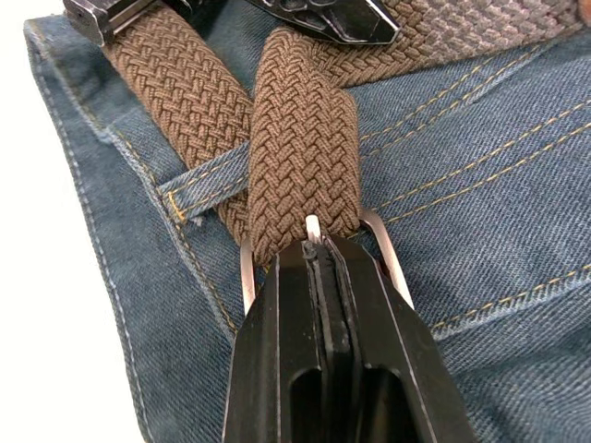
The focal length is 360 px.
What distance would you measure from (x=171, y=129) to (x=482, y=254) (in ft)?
0.319

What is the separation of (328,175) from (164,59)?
7.2 centimetres

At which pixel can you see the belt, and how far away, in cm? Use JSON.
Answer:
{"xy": [300, 138], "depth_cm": 10.0}

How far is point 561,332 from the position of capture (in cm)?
8.1

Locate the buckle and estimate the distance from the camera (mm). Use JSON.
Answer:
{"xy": [388, 254], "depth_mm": 91}

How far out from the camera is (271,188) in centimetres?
9.6

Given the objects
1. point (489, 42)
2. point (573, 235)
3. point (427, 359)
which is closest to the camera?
point (427, 359)

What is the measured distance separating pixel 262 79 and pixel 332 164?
0.037 meters

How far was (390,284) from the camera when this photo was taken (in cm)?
7.5

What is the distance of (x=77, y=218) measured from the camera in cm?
13.5

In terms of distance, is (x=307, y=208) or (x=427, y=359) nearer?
(x=427, y=359)

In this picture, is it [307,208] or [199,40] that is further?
[199,40]

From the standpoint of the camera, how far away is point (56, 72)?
0.475 feet

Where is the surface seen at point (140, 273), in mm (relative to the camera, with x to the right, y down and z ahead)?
(-48, 17, 113)

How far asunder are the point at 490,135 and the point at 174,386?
112 mm

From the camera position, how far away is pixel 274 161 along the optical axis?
0.098 m

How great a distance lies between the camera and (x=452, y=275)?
0.291ft

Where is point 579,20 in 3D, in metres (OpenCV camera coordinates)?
(0.083, -0.058, 0.104)

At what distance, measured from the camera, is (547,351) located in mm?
82
